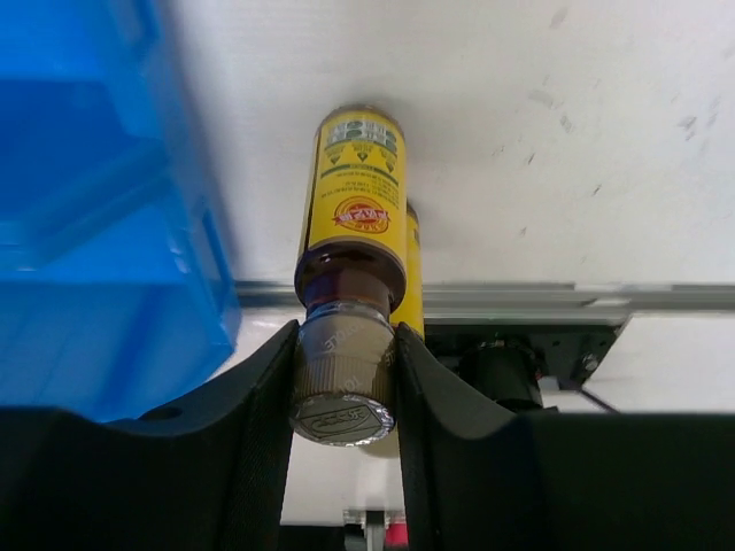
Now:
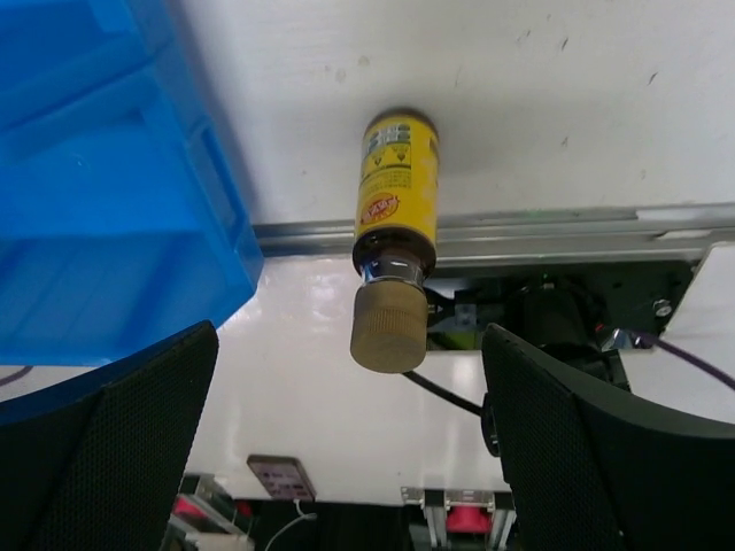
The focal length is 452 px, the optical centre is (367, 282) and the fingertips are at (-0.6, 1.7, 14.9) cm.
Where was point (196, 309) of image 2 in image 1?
[179, 368]
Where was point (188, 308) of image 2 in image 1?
[170, 367]
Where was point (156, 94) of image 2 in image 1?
[170, 189]
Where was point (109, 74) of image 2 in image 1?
[133, 177]
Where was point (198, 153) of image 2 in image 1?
[198, 232]
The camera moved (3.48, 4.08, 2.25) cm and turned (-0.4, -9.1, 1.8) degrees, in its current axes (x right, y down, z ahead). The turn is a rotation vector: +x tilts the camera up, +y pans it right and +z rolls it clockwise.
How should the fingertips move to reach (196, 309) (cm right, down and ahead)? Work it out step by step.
In image 1: (179, 368)
Lens distortion: small
With the camera's turn undone = (179, 368) rotated by (0.4, 9.1, -1.8) degrees = (261, 365)
Disparity in x = 261 - 196 = 65 px
Pixels from centre = 261 - 367 = -106 px
Depth = (focal length × move right - pixels from centre × move ahead) / disparity = (452 × 3.48 - (-106) × 2.25) / 65 = (1572.96 - (-238.5)) / 65 = 1811.46 / 65 = 27.9 cm
Right of the camera = (x - centre x) × depth / focal length = (196 - 367) × 27.9 / 452 = -10.6 cm
Down from the camera = (y - centre y) × depth / focal length = (309 - 282) × 27.9 / 452 = 1.7 cm
From the fingertips = (right, down, depth) - fingertips = (-10.6, 1.7, 27.9) - (-0.6, 1.7, 14.9) = (-10.0, 0.0, 13.0) cm
Would closing now pinch that exact spot? no
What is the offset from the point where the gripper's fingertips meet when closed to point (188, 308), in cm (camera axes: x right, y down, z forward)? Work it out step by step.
In image 1: (170, 367)
Lens distortion: small
With the camera's turn undone = (170, 367) rotated by (0.4, 9.1, -1.8) degrees = (253, 364)
Disparity in x = 253 - 188 = 65 px
Pixels from centre = 253 - 367 = -114 px
Depth = (focal length × move right - pixels from centre × move ahead) / disparity = (452 × 3.48 - (-114) × 2.25) / 65 = (1572.96 - (-256.5)) / 65 = 1829.46 / 65 = 28.1 cm
Right of the camera = (x - centre x) × depth / focal length = (188 - 367) × 28.1 / 452 = -11.1 cm
Down from the camera = (y - centre y) × depth / focal length = (308 - 282) × 28.1 / 452 = 1.6 cm
From the fingertips = (right, down, depth) - fingertips = (-11.1, 1.6, 28.1) - (-0.6, 1.7, 14.9) = (-10.5, -0.1, 13.2) cm
Would closing now pinch that exact spot? no
